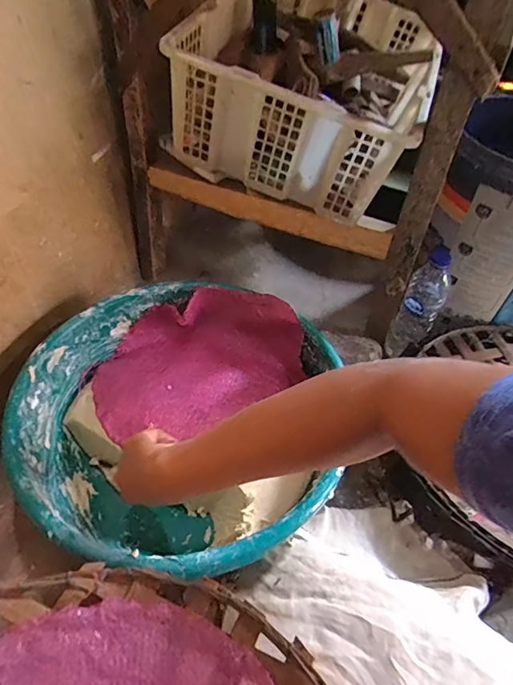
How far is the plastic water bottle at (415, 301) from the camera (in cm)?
81.1
